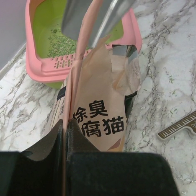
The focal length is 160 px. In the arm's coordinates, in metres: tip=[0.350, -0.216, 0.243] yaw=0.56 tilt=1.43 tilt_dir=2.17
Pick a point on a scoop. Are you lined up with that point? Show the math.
Scoop: pixel (71, 21)
Going straight down, the gripper lands at: (66, 123)
Gap right in the image: about 0.006 m
Gap up in the image: about 0.136 m
Image right, in the arm's axes = (cos(yaw), sin(yaw)) = (cos(0.56), sin(0.56)) = (0.847, 0.531)
Image up, in the arm's axes = (-sin(yaw), cos(yaw)) = (-0.531, 0.847)
Move = gap right * image right + gap up * image up = 0.006 * (0.847, 0.531) + 0.136 * (-0.531, 0.847) = (-0.067, 0.118) m
Goal = tip + move = (0.350, -0.216) + (-0.067, 0.118) = (0.283, -0.098) m
Length of the move = sqrt((-0.067)^2 + 0.118^2) = 0.136 m
Lined up (within 0.02 m)? 0.136 >= 0.02, so no
